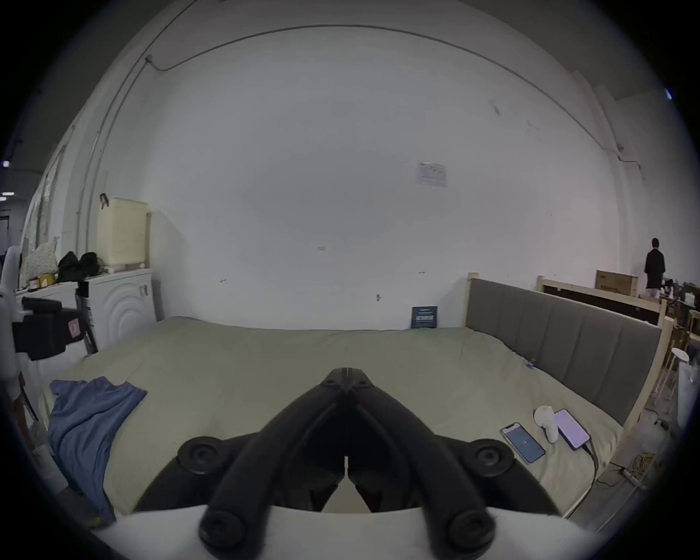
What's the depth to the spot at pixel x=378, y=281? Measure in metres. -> 1.215
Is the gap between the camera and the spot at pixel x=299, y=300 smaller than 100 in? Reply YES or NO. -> YES
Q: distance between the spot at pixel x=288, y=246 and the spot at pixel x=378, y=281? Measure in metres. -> 0.562
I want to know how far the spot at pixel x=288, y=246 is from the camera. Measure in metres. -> 1.161
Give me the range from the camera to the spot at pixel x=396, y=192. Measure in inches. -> 45.6
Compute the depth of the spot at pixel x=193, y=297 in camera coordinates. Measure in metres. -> 1.157
